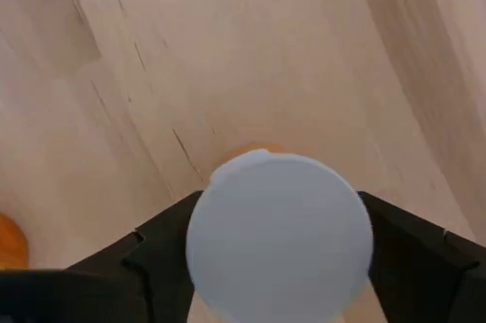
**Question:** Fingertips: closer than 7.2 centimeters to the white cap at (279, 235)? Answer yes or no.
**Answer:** Yes

